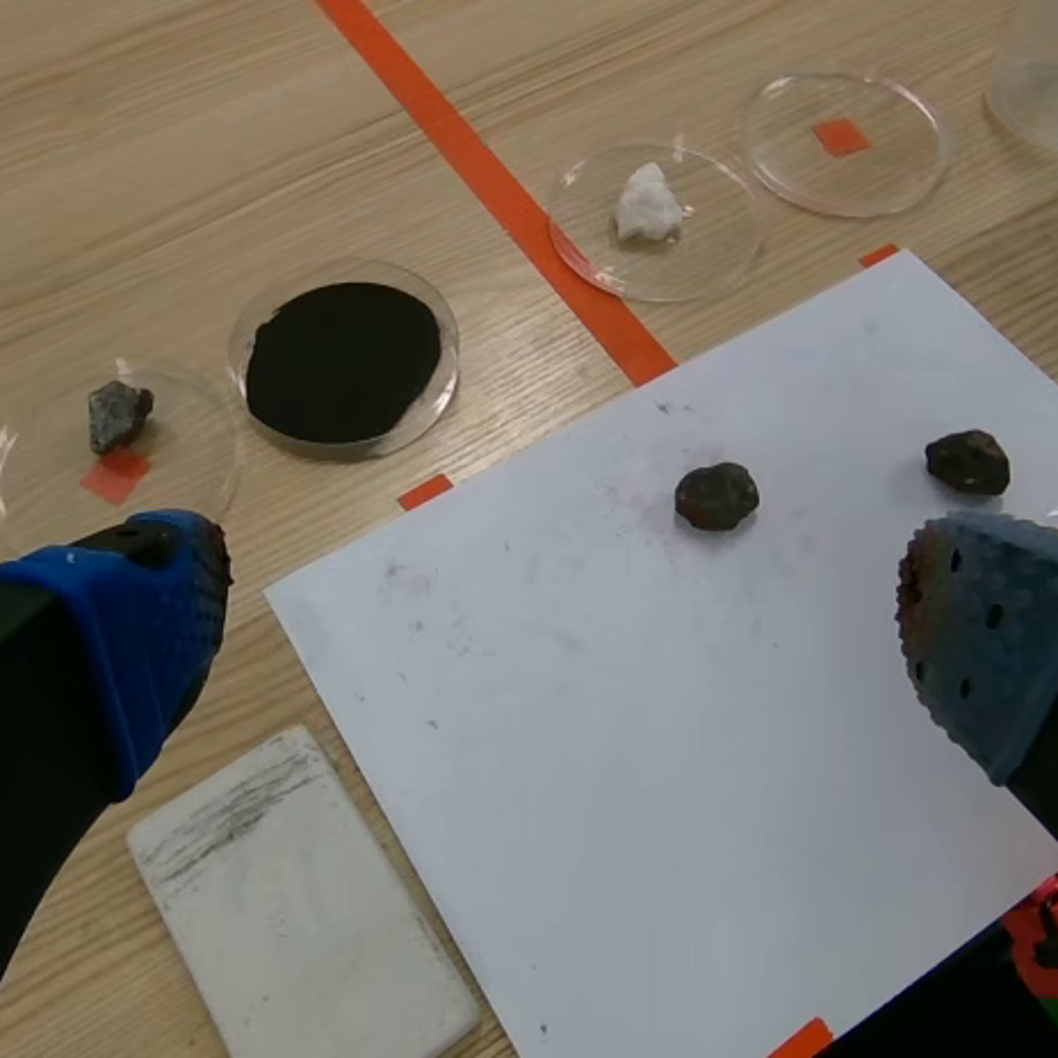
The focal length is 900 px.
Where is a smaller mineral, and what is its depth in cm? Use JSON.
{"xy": [717, 495], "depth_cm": 30.5}
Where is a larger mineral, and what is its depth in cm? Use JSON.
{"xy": [119, 409], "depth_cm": 32.3}
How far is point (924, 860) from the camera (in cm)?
26.9
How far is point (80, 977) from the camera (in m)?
0.256
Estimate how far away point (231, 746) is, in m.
0.286
